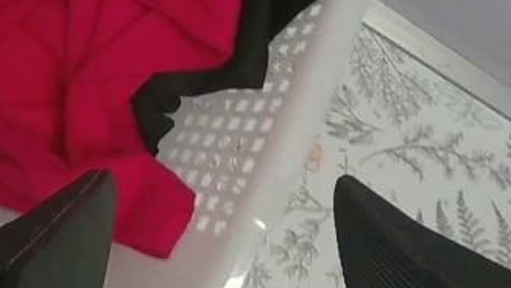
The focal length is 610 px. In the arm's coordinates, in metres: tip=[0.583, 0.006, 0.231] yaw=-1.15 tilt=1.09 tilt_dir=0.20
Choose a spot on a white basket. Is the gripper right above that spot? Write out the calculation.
White basket: pixel (239, 144)
Spot straight below the gripper: (81, 203)
Offset right in the picture ~ 0.060 m
Offset up in the picture ~ 0.028 m
Picture right, in the arm's axes = (cos(yaw), sin(yaw)) = (cos(-1.15), sin(-1.15)) = (0.408, -0.913)
Picture up, in the arm's axes = (-sin(yaw), cos(yaw)) = (0.913, 0.408)
Move = offset right * picture right + offset up * picture up = 0.060 * (0.408, -0.913) + 0.028 * (0.913, 0.408) = (0.050, -0.043) m
Target = tip + move = (0.583, 0.006) + (0.050, -0.043) = (0.633, -0.037) m
Length of the move = sqrt(0.050**2 + (-0.043)**2) = 0.066 m
Lined up (within 0.02 m)? 0.066 >= 0.02, so no
